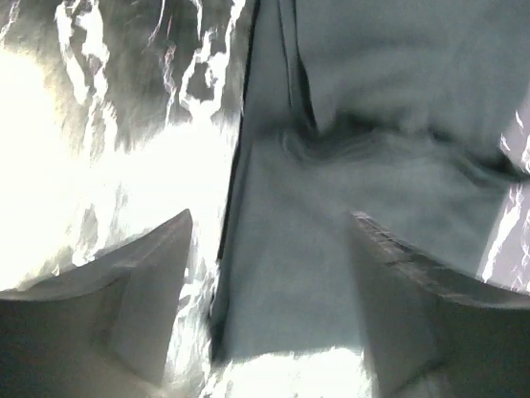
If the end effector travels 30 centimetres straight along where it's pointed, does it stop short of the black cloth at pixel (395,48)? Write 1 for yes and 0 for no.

0

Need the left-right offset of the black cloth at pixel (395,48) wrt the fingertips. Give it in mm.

82 millimetres right.

